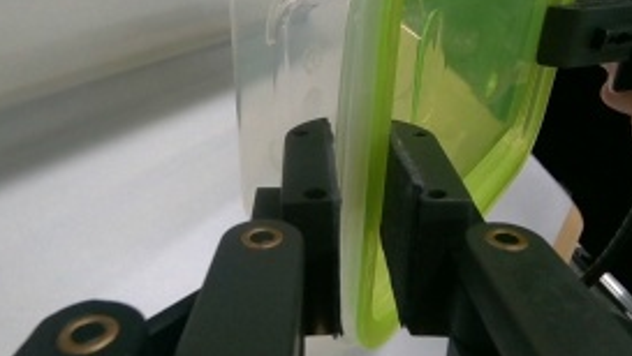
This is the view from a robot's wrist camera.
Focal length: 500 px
<question>Looking at this photo, what's the depth of the point at (572, 352) in cm? Answer in JSON.</question>
<answer>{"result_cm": 5.4}</answer>
<question>Pick the nearer of the green lid located at (457, 38) and the point at (93, 38). Answer in JSON.</question>
<answer>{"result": "green lid located at (457, 38)"}</answer>
<question>Which object has the greater depth, the point at (174, 213) or the point at (181, 10)? Answer in JSON.</question>
<answer>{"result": "point at (181, 10)"}</answer>
<question>So how far away from us is the point at (5, 105) in this picture in cm? Answer in JSON.</question>
<answer>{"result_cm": 26.0}</answer>
<question>What distance is the point at (163, 223) from the camera at in cm? Answer in JSON.</question>
<answer>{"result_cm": 27.0}</answer>
<question>What is the distance between the camera and the point at (3, 142) in cm? Answer in JSON.</question>
<answer>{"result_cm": 24.9}</answer>
